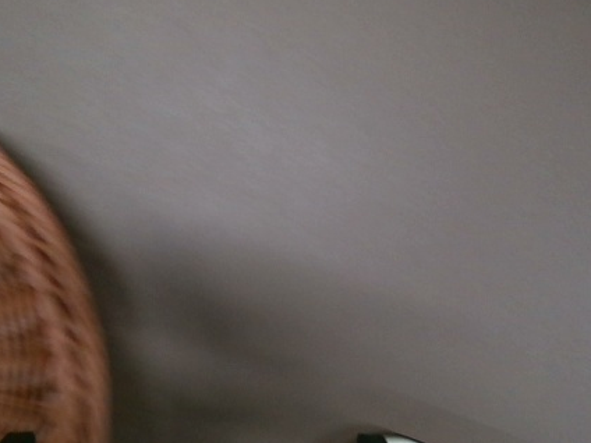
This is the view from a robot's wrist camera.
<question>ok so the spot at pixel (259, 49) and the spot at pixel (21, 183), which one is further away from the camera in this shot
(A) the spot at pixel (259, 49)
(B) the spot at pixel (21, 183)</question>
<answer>A</answer>
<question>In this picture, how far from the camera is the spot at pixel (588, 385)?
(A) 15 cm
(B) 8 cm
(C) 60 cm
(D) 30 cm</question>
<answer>D</answer>
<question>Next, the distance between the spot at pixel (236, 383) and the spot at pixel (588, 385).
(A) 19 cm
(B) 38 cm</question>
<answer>A</answer>
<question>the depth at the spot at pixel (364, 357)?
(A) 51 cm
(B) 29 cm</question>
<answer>B</answer>
